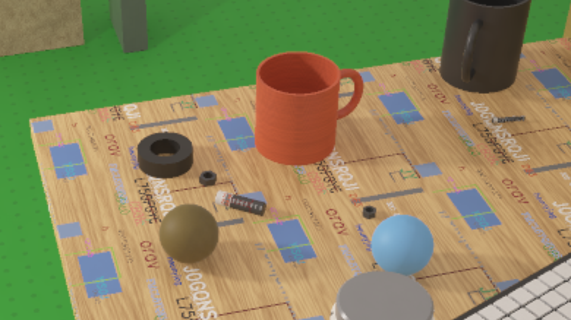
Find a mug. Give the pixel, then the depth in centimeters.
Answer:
(300,116), 113.9 centimeters

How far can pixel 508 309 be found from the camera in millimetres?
984

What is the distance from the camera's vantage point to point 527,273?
1.049 meters

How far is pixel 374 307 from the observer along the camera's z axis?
2.686 feet

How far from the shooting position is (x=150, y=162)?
1.141 meters

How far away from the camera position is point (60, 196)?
1.118 m

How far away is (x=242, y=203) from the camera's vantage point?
1.100m

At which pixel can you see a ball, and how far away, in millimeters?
[401, 244], 1003 millimeters

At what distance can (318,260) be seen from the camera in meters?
1.052

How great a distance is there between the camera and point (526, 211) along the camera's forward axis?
1125 mm
